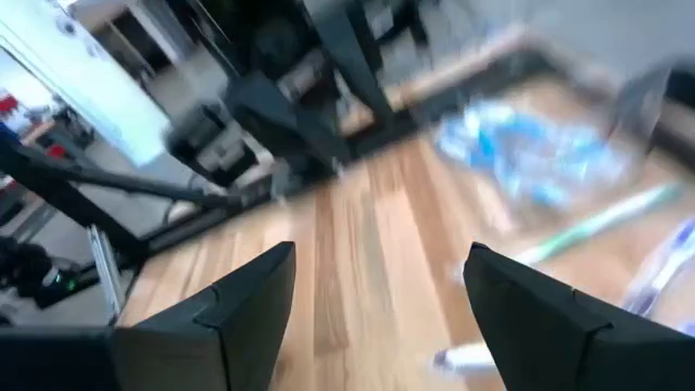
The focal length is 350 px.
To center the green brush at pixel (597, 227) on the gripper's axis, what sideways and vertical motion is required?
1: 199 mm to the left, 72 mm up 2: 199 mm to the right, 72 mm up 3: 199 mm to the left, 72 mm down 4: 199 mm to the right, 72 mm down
4: 199 mm to the right, 72 mm down
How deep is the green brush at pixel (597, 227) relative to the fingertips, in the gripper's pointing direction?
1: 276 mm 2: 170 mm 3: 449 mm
2: 170 mm
